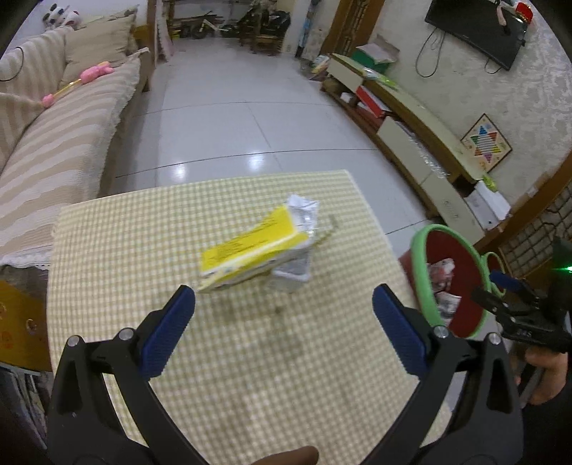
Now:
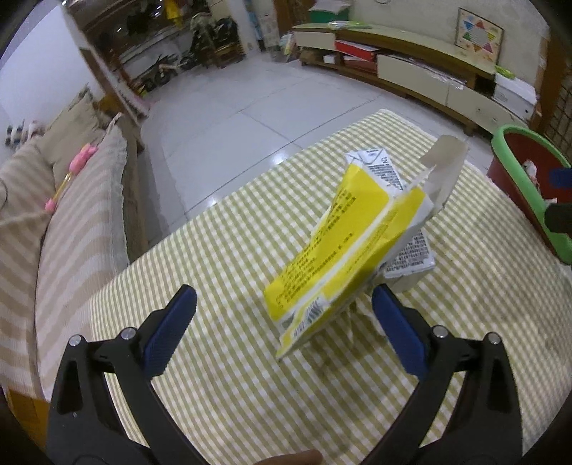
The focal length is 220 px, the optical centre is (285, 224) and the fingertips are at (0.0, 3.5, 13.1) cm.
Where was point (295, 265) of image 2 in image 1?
[228, 244]
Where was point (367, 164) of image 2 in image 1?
[299, 207]
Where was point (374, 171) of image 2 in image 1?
[298, 215]
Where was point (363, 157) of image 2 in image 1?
[297, 203]
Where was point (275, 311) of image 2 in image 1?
[204, 266]
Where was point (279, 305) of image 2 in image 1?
[208, 263]
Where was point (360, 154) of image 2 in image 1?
[297, 200]
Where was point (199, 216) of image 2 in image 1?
[172, 186]
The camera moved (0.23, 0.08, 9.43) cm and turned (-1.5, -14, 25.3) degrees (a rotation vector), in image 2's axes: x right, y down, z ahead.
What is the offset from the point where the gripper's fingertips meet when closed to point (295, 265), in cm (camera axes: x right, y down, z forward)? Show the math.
Match in image 1: (228, 244)
Lens distortion: too large to triangulate
Depth by eye ≈ 13.8 cm
Right of the camera = (x − centre x) × depth ÷ focal length = (295 − 285) × 13.8 ÷ 220 = 0.6 cm
Down from the camera = (y − centre y) × depth ÷ focal length = (265 − 224) × 13.8 ÷ 220 = 2.6 cm
From the fingertips = (right, down, depth) − fingertips = (0.6, 2.6, 13.8) − (0.0, 3.5, 13.1) = (0.6, -0.9, 0.7) cm
Would the fingertips close on that exact spot? maybe
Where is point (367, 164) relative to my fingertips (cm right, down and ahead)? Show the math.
Match in image 1: (299, 207)
Lens distortion: too large to triangulate
Depth by eye ≈ 15.9 cm
Right of the camera ≈ 6.4 cm
Down from the camera ≈ -4.7 cm
From the fingertips = (right, down, depth) − fingertips = (6.4, -4.7, 15.9) − (0.0, 3.5, 13.1) = (6.4, -8.2, 2.8) cm
Would the fingertips close on that exact spot? no
